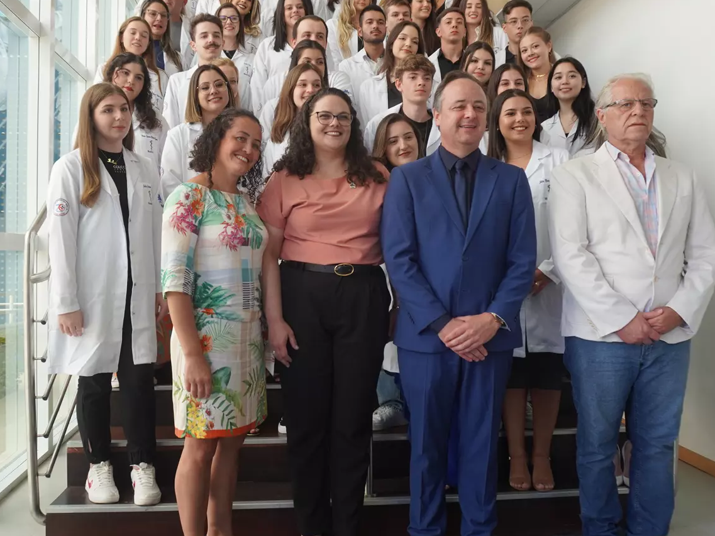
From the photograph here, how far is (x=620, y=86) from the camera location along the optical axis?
8.21ft

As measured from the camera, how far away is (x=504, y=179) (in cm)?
239

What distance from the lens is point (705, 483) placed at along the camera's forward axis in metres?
3.55

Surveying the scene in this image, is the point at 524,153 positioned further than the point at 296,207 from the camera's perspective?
Yes

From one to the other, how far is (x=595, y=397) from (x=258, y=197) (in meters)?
1.46

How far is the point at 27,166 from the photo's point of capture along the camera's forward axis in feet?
12.5

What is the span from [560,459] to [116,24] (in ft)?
20.2

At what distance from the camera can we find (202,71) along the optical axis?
10.8ft

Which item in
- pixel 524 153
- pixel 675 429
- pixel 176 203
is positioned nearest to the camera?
pixel 176 203

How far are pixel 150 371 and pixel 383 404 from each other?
1.08 m

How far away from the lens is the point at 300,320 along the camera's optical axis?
2272 mm

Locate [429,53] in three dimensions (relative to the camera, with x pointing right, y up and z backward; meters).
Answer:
(0.57, 1.72, -5.18)

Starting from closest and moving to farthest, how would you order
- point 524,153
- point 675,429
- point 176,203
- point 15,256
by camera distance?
point 176,203
point 675,429
point 524,153
point 15,256

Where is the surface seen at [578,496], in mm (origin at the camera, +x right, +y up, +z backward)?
(914, -946, -2794)

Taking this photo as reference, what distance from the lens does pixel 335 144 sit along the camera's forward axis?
90.3 inches

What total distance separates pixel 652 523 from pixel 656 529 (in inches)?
1.0

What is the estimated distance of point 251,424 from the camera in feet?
7.19

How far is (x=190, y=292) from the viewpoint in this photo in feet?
6.73

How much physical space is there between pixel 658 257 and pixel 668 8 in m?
2.59

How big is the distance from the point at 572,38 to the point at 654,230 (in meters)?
3.97

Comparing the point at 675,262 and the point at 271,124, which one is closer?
the point at 675,262

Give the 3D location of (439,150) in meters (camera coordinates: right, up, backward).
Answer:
(0.31, 0.44, -2.44)

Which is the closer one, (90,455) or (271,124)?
(90,455)
